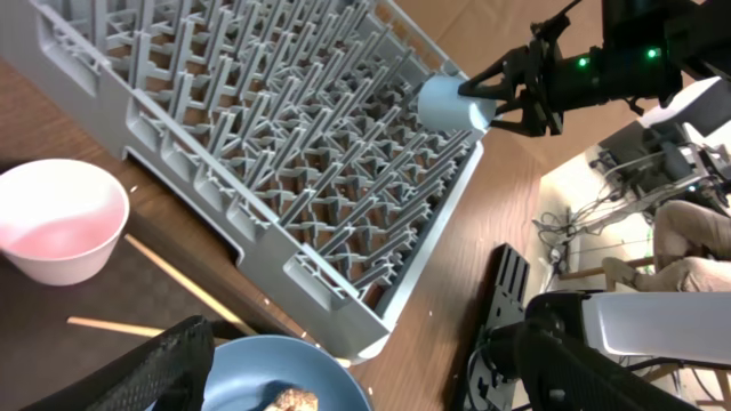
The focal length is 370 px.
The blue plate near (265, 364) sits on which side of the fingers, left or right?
left
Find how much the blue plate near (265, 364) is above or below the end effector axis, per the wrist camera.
down: 7.7 inches
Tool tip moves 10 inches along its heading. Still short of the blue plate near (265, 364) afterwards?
no
